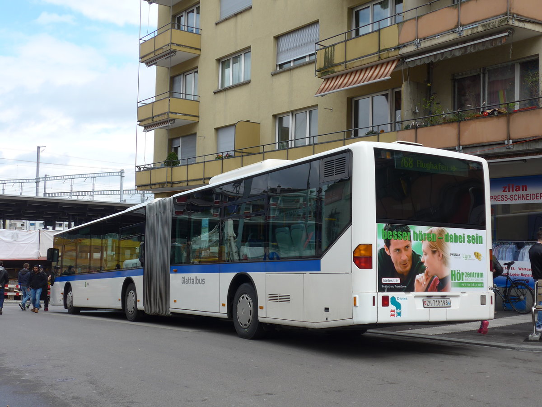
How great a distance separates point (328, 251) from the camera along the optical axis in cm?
931

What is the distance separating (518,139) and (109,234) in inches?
435

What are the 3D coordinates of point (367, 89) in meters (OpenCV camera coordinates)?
(3.11, -3.64, 20.73)

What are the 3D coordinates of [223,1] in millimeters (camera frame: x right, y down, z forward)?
(-2073, -8878, 28406)

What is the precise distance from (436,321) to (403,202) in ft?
5.77

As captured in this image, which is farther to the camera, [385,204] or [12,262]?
[12,262]

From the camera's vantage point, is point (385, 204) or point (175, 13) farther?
point (175, 13)

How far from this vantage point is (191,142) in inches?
1191

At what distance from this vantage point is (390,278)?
8859 millimetres

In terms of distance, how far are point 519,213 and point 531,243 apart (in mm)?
857

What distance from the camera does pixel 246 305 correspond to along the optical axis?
11578mm

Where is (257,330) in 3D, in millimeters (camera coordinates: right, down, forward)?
(-232, 2206, 11258)

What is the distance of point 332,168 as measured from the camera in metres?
9.45

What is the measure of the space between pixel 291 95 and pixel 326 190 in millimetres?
14984

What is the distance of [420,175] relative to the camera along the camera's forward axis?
372 inches

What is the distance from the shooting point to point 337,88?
66.0 feet

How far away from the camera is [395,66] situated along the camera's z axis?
60.0ft

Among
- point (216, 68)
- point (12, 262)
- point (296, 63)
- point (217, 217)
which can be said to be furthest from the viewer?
point (12, 262)

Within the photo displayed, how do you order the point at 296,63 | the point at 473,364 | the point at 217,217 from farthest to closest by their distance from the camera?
1. the point at 296,63
2. the point at 217,217
3. the point at 473,364

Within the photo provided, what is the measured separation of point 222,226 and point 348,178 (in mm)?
4019

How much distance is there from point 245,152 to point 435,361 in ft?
55.9

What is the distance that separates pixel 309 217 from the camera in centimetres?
978

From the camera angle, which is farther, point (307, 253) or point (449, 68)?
point (449, 68)
